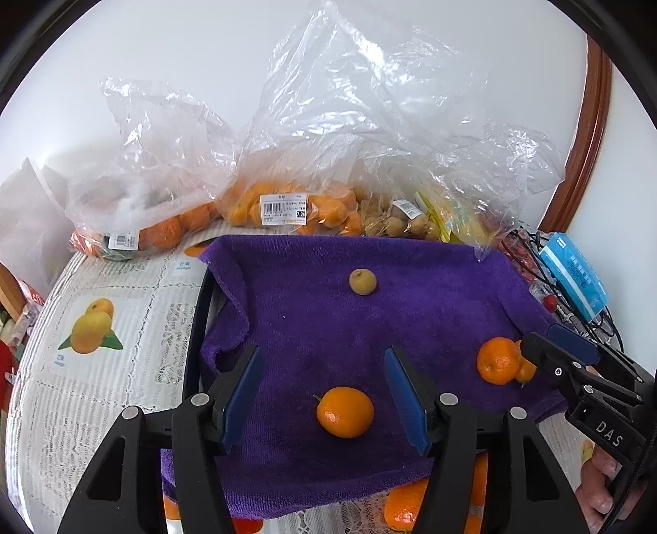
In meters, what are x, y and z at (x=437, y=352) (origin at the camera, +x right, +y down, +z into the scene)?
(0.098, 0.056, 0.196)

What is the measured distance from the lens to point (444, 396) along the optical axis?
7.4 centimetres

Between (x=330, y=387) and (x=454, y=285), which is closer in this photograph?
(x=330, y=387)

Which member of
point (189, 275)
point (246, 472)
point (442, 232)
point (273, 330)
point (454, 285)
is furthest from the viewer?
point (442, 232)

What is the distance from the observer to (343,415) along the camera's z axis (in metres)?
0.128

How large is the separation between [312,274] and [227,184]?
0.384 ft

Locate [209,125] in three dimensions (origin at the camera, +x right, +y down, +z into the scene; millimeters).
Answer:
(-84, -118, 144)

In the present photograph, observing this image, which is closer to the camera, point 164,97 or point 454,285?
point 164,97

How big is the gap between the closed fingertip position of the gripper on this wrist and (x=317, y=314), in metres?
0.081

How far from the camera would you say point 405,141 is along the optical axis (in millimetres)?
116

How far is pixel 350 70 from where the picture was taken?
0.103 m

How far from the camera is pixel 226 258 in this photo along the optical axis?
0.672 feet

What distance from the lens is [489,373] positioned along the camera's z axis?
16.6cm

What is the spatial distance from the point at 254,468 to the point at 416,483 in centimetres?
9.3

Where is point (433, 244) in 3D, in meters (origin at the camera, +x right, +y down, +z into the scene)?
(0.121, -0.047, 0.259)

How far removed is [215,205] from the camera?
273 mm

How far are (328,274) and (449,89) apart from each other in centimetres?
20.6

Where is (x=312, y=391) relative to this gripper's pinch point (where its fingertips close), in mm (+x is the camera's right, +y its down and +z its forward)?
(-8, 37, 31)

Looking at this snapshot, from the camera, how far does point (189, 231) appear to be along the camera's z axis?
0.883ft

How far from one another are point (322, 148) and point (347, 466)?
0.260 metres

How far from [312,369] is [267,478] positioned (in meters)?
0.084

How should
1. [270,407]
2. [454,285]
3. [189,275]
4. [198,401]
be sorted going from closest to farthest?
1. [198,401]
2. [270,407]
3. [189,275]
4. [454,285]

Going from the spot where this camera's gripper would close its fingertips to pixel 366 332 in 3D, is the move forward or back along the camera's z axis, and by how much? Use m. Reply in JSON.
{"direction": "forward", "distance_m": 0.072}

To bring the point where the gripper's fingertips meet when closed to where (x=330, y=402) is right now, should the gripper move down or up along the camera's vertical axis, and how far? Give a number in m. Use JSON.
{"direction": "down", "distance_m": 0.031}

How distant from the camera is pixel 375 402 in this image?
6.33 inches

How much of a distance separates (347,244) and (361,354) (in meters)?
0.108

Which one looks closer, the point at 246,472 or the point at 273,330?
the point at 246,472
